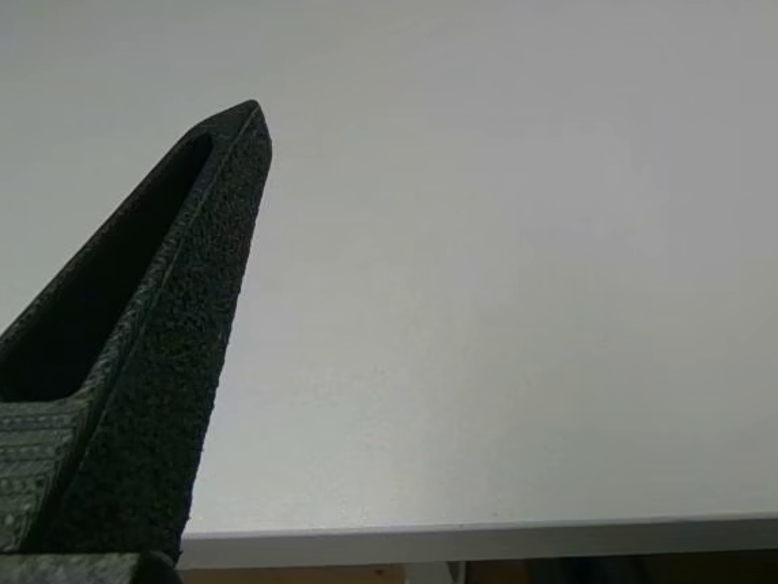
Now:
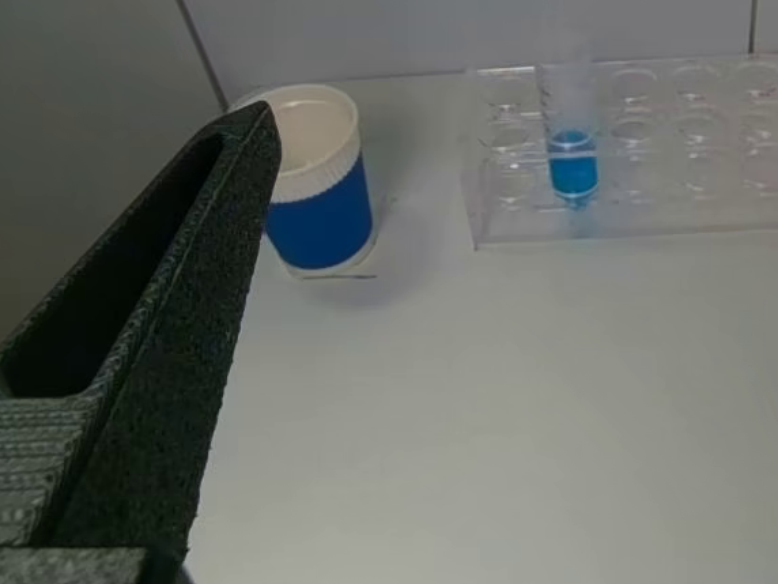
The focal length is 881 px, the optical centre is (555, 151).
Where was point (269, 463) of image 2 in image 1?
out of view
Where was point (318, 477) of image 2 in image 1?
out of view
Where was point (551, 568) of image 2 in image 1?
[490, 9]
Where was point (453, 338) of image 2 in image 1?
out of view
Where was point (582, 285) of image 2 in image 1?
out of view
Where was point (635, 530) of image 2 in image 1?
out of view
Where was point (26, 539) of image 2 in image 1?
on the gripper
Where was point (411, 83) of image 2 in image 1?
out of view
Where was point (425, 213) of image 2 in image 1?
out of view
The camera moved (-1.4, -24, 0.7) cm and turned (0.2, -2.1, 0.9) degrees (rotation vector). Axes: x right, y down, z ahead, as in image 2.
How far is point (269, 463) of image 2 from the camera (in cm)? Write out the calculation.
Match in image 1: out of view, so can't triangulate
Depth by eye ≈ 42.8 cm
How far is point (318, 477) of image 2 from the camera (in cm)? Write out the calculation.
Match in image 1: out of view, so can't triangulate
Depth by eye ≈ 42.1 cm
